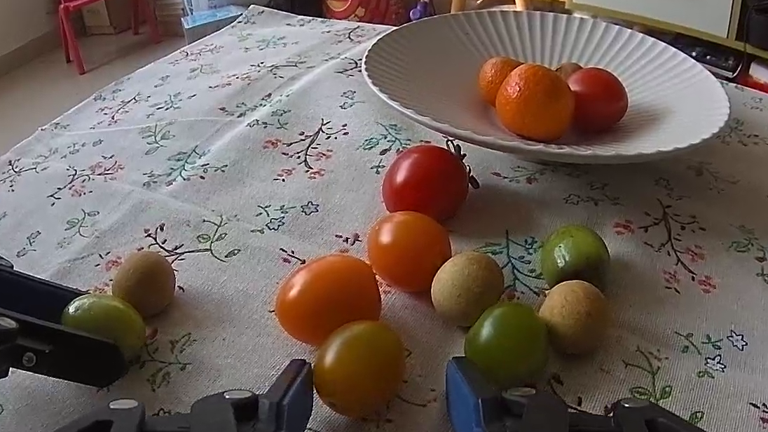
Operator: Seen from the camera, in which direction would pushing the yellow-green tomato at (x=360, y=362) sideways first bring it nearer to the green fruit at (x=508, y=341): right or left?
Robot: Right
Operator: A crop window is centered on the green fruit at (x=508, y=341). To re-center it on the yellow-green tomato at (x=360, y=362), which way should it slide, left or right?
Robot: Left
